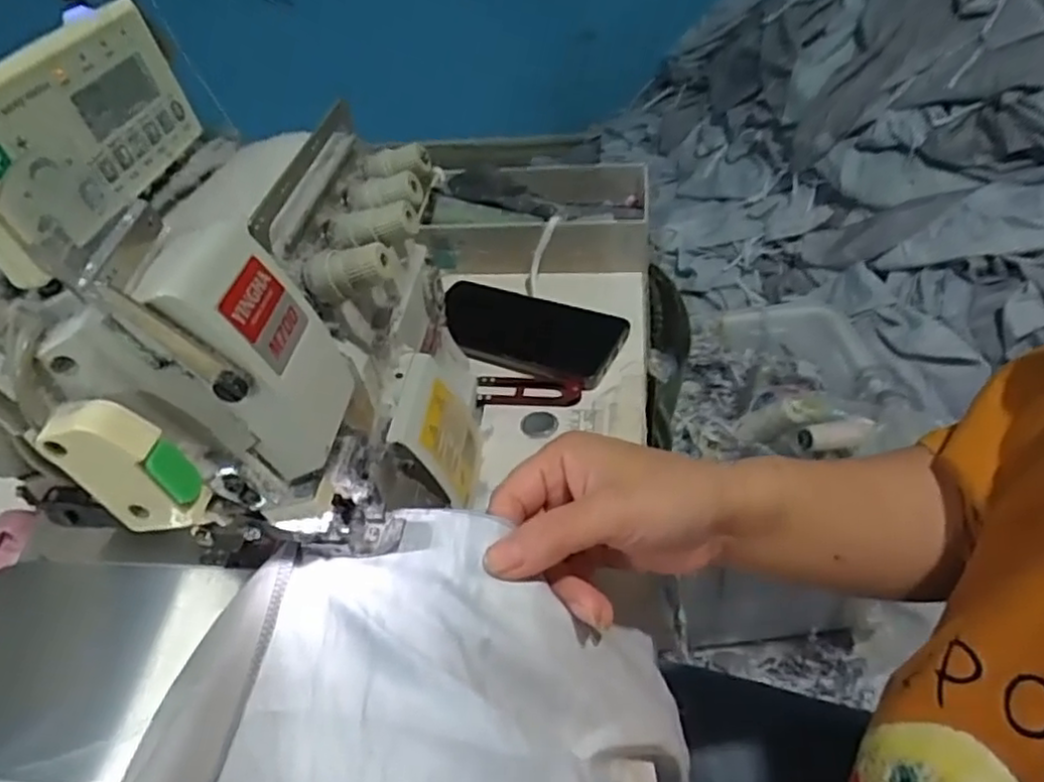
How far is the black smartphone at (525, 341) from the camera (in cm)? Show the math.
Edges: (444, 303), (623, 346)
Physical span parallel to the image plane: about 14.7 cm
Span in pixels = sqrt((623 - 444)^2 + (346 - 303)^2) = 184 px
Focal length: about 700 px
Depth = focal length * physical span / span in pixels = 700 * 14.7 / 184 = 55.9 cm
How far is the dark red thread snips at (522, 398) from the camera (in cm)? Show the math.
Edges: (478, 392), (581, 394)
Physical span parallel to the image plane: about 7.6 cm
Span in pixels = sqrt((581 - 478)^2 + (394 - 392)^2) = 103 px
Depth = focal length * physical span / span in pixels = 700 * 7.6 / 103 = 51.7 cm
